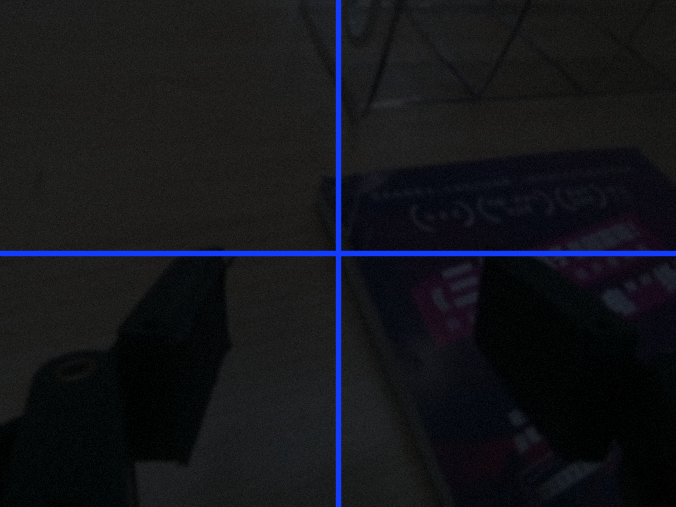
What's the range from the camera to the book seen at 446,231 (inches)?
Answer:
7.6
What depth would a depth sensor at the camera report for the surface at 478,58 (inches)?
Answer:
12.1
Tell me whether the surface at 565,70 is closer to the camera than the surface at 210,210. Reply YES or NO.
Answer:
NO
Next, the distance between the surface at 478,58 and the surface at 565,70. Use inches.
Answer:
2.3
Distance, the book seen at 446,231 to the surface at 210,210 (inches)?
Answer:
3.9
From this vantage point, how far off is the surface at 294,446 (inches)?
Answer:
5.6
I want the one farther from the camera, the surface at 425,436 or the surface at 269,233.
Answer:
surface at 269,233
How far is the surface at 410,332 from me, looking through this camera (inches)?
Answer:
6.4
